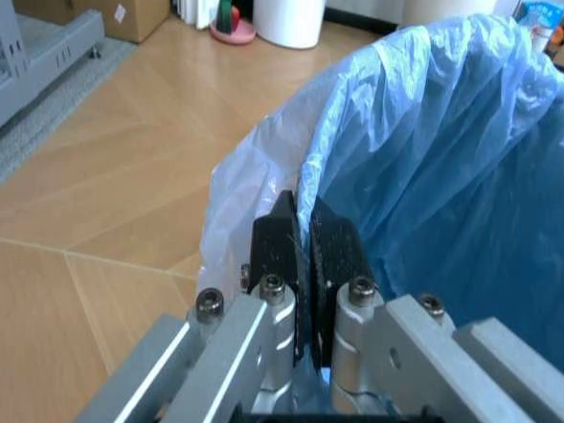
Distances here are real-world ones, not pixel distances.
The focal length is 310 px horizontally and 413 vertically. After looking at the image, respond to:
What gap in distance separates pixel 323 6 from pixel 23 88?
1180 millimetres

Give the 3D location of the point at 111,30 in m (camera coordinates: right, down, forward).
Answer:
(-0.634, -0.507, 1.115)

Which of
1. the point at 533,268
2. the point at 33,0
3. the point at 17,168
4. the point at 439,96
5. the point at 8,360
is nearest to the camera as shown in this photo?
the point at 439,96

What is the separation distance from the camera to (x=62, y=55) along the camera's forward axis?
0.855 metres

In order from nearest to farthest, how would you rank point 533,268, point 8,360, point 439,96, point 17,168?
point 439,96
point 533,268
point 8,360
point 17,168

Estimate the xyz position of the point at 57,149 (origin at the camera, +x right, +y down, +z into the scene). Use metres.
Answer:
(-0.538, -0.111, 0.716)

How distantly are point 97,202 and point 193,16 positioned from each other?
3.060 feet

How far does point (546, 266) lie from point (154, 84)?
103.8 centimetres

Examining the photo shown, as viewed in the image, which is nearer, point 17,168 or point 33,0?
point 17,168

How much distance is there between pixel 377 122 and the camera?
0.544 ft

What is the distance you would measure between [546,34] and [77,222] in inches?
84.20

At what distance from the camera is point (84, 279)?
52.6 centimetres

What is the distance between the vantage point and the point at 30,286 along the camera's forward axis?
0.499 meters

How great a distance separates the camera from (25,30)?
3.408 feet

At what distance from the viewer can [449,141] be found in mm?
192

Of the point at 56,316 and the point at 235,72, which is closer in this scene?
the point at 56,316

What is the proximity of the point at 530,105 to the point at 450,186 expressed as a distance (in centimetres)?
5.3

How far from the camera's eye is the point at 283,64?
128.4 cm

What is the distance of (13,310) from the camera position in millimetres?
471

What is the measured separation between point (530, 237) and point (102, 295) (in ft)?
1.873

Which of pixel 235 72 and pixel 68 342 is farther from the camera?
pixel 235 72

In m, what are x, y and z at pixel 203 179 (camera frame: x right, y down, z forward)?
(-0.191, -0.059, 0.745)

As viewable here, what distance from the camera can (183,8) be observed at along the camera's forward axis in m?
1.333
